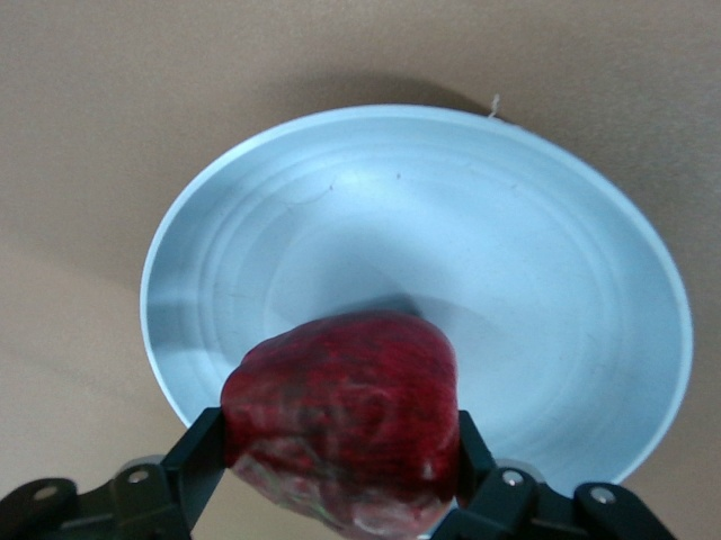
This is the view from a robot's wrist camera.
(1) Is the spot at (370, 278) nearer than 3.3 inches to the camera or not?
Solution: nope
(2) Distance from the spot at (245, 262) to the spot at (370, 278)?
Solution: 1.9 inches
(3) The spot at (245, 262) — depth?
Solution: 6.6 inches
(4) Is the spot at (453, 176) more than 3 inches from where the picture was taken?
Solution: yep
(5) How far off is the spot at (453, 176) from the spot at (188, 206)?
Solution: 3.5 inches
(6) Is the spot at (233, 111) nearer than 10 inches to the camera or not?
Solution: yep
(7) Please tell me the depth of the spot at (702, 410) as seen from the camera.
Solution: 7.2 inches
